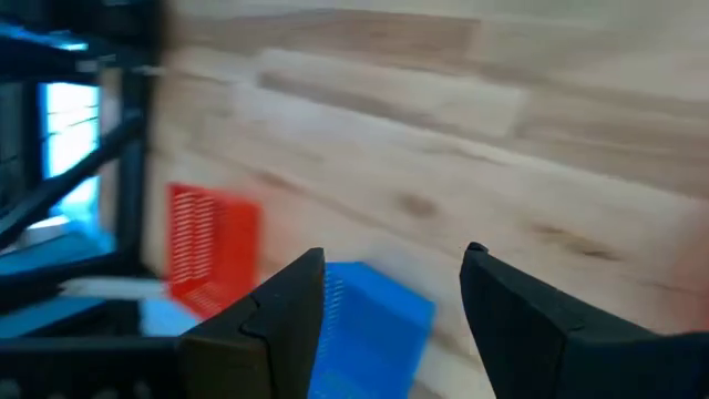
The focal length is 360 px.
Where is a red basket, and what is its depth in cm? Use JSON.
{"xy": [213, 238], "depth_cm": 45.8}
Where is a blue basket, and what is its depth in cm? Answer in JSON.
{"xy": [378, 317], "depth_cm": 34.2}
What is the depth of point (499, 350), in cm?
8.2
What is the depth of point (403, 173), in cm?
31.6
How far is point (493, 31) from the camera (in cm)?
26.4
